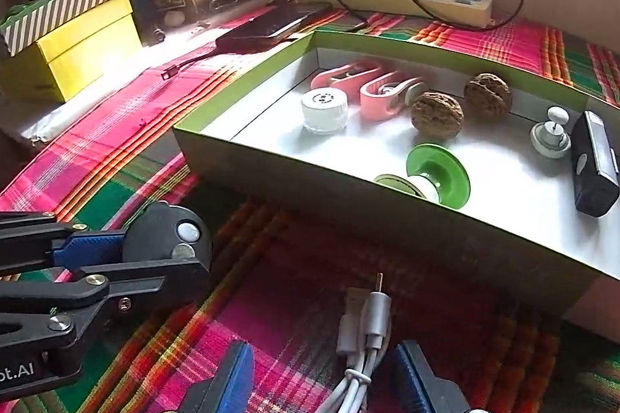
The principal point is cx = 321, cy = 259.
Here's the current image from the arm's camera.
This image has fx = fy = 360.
(1) x, y, z in mm of the phone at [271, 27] relative to the camera (x forward, y right, z down)?
Solution: (318, -50, -240)
(2) quick one: x, y, z of the power strip from the camera in mm? axes x forward, y right, z down.
Solution: (314, 156, -286)
